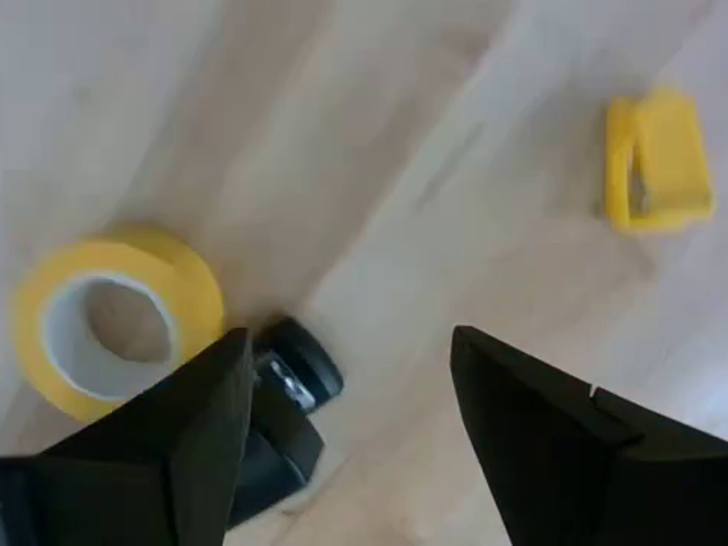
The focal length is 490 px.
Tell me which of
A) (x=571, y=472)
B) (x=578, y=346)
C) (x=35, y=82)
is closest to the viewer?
(x=571, y=472)

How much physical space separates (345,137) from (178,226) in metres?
0.062

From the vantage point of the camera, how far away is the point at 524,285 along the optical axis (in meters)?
0.169

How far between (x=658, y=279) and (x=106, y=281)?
0.605 feet

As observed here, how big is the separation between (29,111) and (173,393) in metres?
0.129

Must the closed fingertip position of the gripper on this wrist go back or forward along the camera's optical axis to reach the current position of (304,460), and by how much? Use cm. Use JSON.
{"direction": "forward", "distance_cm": 2.3}

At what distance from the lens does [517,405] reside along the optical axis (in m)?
0.082

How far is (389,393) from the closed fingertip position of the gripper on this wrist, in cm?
7.1

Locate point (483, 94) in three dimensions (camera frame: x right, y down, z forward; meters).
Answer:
(0.036, -0.054, 0.154)

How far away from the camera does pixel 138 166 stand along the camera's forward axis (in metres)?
0.153

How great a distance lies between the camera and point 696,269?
0.170m

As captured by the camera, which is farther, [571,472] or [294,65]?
[294,65]

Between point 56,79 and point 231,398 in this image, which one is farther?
point 56,79

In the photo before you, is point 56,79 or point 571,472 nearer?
point 571,472

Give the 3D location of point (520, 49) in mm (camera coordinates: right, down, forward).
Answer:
(46, -67, 151)

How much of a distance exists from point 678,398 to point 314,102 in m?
0.160

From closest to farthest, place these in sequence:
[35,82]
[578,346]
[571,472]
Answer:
[571,472] → [35,82] → [578,346]

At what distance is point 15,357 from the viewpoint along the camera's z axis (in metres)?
0.166

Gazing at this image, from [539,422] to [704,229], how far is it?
127 millimetres

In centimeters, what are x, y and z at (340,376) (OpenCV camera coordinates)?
(-0.9, 3.6, 17.2)

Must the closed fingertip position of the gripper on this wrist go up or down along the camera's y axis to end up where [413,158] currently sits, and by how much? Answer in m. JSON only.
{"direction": "up", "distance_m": 0.054}

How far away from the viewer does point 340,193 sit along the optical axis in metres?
0.158

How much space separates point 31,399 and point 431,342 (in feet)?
0.483

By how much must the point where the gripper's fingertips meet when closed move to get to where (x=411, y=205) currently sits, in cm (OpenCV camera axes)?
(1.5, -4.0, 5.1)

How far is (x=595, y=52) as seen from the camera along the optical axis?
15.3 centimetres

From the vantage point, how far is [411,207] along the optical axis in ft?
0.527

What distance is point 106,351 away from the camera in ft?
0.550
